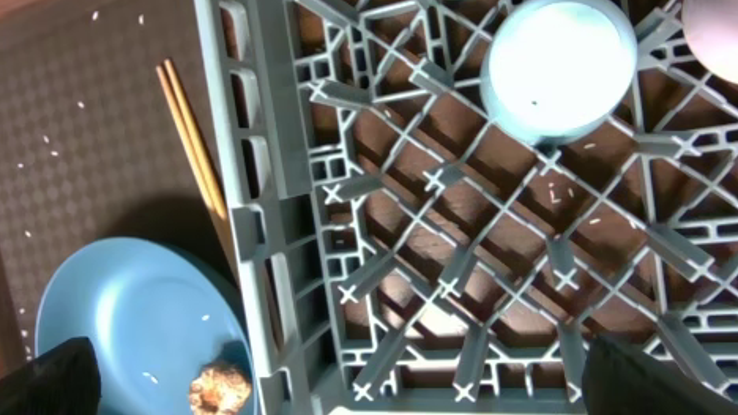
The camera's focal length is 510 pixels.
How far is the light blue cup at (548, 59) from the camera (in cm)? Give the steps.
Real span ≈ 5.6 cm
Edges: (500, 28), (616, 105)
Apparent span = √((616 - 500)² + (105 - 28)²) = 139 px
Distance = focal length · real span / apparent span = 510 · 5.6 / 139 = 20.5 cm
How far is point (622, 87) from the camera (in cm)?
20.4
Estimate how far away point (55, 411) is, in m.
0.083
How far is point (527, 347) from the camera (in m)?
0.327
